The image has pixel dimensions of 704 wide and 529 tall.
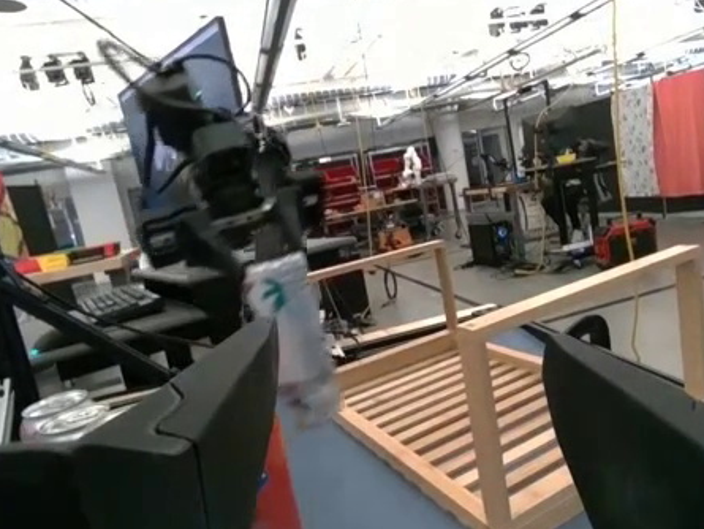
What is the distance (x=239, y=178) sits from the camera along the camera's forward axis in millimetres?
497

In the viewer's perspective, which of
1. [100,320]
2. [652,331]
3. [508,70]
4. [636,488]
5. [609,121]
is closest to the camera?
[636,488]

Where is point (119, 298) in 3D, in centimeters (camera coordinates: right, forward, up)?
(-61.9, 139.6, -9.1)

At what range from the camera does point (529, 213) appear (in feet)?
17.189

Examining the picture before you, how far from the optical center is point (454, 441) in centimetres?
50.8

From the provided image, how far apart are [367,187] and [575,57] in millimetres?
2565

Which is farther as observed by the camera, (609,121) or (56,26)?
(609,121)

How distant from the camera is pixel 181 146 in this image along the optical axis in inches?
20.75

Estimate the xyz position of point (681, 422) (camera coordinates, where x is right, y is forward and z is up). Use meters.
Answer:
(0.049, 0.073, -0.023)

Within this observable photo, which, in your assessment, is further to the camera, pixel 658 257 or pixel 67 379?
pixel 67 379

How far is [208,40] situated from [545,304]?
115.7 centimetres

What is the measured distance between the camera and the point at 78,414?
44.8 centimetres

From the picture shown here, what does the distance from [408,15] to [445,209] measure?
2.006 meters

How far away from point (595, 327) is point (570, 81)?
5.508 m

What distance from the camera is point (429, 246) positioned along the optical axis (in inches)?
30.64

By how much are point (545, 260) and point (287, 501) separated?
194.65 inches

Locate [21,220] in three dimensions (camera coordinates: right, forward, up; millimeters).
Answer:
(-2093, 3340, 275)

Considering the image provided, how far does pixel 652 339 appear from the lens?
284.3cm

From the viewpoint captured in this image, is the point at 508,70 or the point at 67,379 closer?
the point at 67,379

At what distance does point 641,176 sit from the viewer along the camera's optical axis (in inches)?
216.96

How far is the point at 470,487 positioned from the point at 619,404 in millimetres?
387

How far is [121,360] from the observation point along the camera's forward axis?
0.746 meters

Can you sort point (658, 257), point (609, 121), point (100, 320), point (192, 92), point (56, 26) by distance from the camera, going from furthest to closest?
point (609, 121) > point (56, 26) > point (100, 320) > point (192, 92) > point (658, 257)
